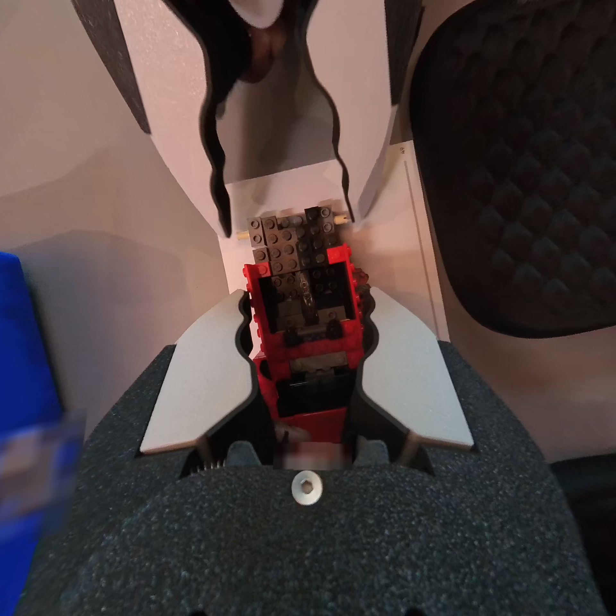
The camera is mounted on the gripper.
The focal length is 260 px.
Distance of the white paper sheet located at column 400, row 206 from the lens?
Approximately 155 mm
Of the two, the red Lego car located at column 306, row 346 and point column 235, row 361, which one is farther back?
The red Lego car located at column 306, row 346
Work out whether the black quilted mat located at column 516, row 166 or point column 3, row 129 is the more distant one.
Point column 3, row 129
